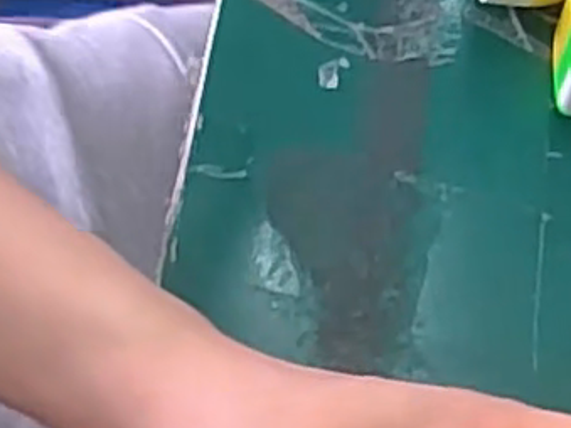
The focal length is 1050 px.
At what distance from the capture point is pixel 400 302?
1.040 ft

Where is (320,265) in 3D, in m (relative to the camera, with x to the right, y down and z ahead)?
(0.011, 0.016, 0.325)

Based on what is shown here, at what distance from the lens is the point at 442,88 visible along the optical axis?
1.122 feet

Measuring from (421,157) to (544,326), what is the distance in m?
0.066

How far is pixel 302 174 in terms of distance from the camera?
333mm

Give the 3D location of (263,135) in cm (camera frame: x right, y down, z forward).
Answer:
(-0.7, -2.5, 33.7)

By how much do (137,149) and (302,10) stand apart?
151 mm

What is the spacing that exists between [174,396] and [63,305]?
1.50 inches

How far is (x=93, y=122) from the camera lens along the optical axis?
48.4cm

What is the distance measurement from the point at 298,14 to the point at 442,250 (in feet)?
0.307

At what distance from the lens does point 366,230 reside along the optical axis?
1.071 ft

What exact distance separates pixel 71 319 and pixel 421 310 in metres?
0.107

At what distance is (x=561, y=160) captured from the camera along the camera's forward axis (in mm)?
330

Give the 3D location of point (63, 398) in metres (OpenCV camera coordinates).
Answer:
(-0.054, 0.046, 0.265)

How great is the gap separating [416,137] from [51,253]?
12.4 centimetres

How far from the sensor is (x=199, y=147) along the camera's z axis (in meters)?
0.338

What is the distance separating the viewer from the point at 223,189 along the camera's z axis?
0.331 metres

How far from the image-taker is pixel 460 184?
1.075ft
